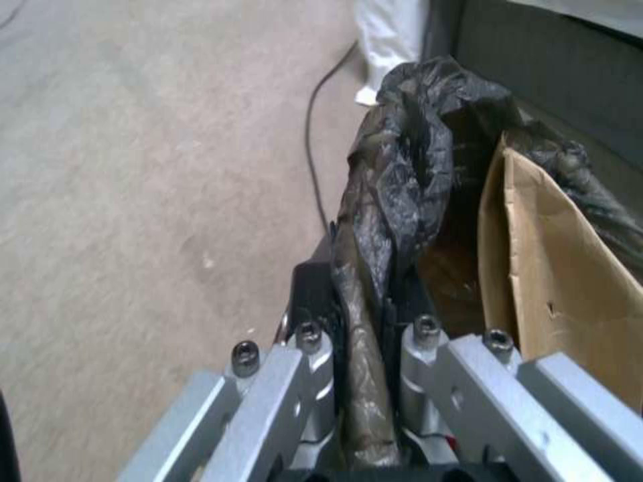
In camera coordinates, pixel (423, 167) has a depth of 14 centimeters.
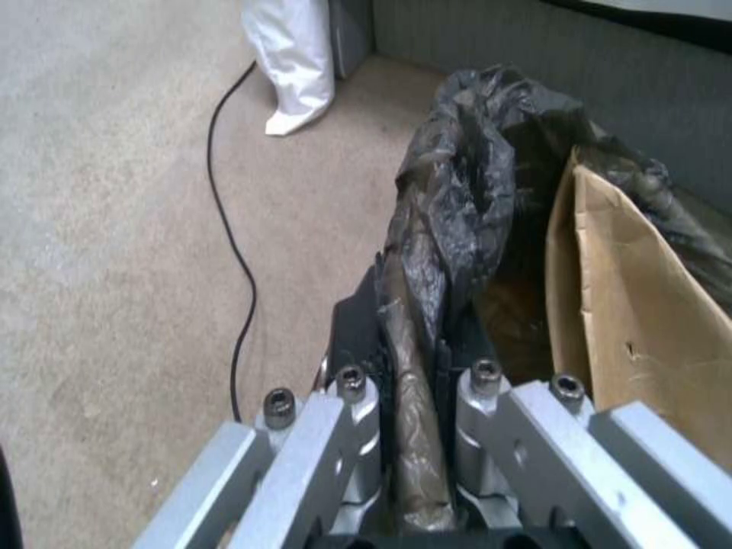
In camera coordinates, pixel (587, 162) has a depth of 17 centimeters.
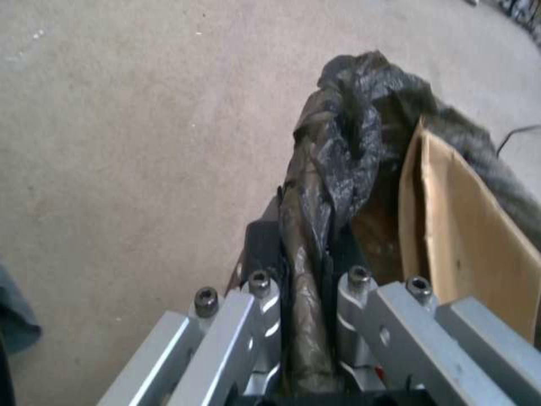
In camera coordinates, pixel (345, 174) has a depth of 12 centimeters.
